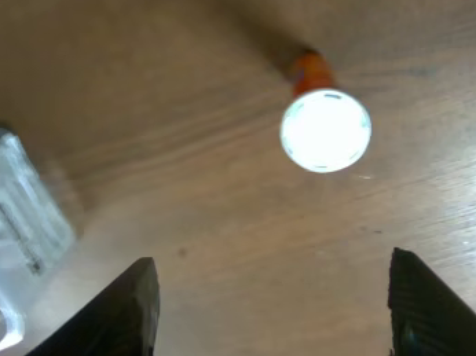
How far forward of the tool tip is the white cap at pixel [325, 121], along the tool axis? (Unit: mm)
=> 89
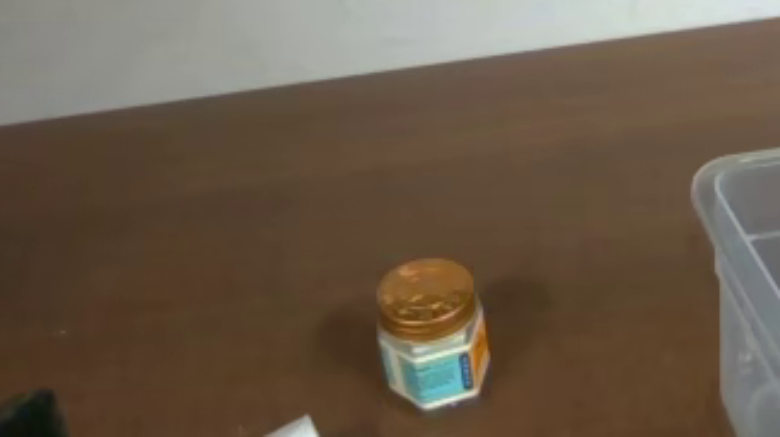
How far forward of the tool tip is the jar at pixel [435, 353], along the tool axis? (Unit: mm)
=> 171
